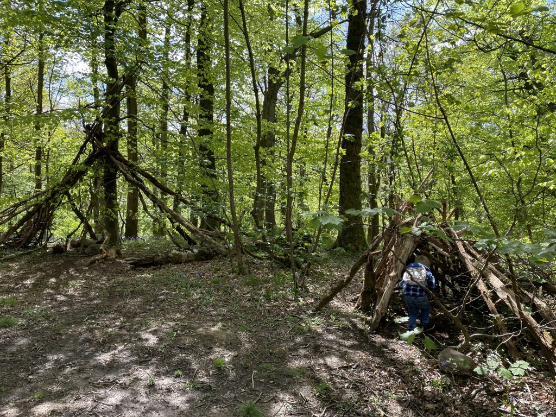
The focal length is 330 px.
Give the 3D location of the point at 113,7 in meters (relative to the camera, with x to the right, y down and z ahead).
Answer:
(-4.16, -5.08, 8.27)

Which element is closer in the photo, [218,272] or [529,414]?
[529,414]

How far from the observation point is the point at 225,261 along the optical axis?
8.38 metres

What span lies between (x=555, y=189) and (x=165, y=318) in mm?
7823

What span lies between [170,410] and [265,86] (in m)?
14.0

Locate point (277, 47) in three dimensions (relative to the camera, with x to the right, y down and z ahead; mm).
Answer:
(-26, -5179, 10547)

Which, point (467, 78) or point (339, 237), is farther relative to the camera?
point (467, 78)

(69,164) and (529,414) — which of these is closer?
(529,414)

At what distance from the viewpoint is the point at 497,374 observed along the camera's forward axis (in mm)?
3527

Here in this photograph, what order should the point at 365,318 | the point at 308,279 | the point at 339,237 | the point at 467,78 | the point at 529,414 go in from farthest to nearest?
the point at 467,78
the point at 339,237
the point at 308,279
the point at 365,318
the point at 529,414

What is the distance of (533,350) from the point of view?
4027 millimetres

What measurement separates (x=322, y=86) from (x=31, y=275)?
38.3 ft

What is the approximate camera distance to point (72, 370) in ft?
11.5

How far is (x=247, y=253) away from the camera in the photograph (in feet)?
27.5

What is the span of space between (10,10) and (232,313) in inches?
277

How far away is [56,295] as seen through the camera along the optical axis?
5.93 meters

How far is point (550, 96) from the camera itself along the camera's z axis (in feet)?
22.7

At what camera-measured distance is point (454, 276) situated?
16.1ft

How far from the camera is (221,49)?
9.52m

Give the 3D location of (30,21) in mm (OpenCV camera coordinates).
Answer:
(-4837, -3640, 6398)

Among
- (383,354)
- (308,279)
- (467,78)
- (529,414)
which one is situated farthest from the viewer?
(467,78)

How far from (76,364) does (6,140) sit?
1338 centimetres

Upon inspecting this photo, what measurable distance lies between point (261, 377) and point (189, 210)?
5.21 metres
